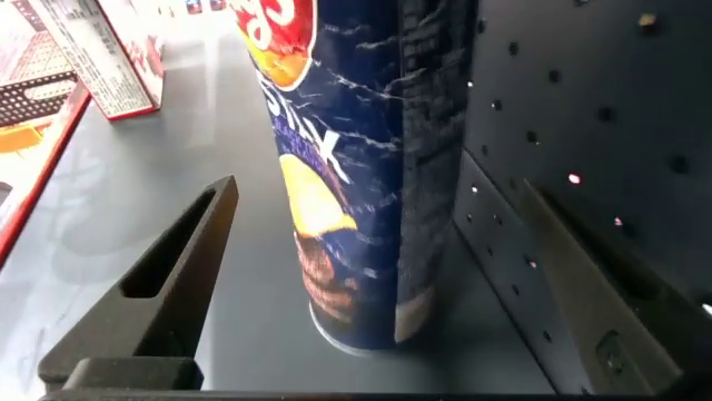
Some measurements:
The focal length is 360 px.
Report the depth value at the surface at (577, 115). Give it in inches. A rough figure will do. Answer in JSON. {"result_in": 5}
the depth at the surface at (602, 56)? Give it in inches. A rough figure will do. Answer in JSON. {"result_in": 4}
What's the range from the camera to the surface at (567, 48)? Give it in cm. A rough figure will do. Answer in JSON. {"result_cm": 12}
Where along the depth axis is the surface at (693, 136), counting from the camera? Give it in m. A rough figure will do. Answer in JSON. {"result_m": 0.09}
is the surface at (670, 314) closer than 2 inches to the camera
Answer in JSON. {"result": false}
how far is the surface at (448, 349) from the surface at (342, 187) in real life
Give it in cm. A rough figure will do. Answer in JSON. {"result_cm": 12}
